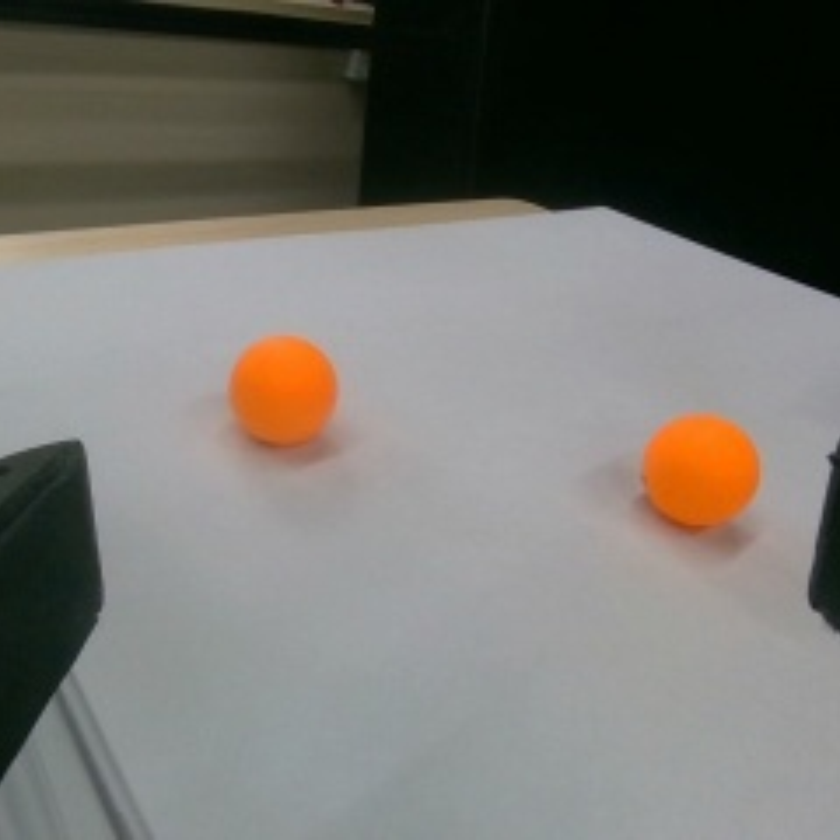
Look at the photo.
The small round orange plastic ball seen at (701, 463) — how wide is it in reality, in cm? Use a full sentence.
The small round orange plastic ball seen at (701, 463) is roughly 3.6 centimetres across.
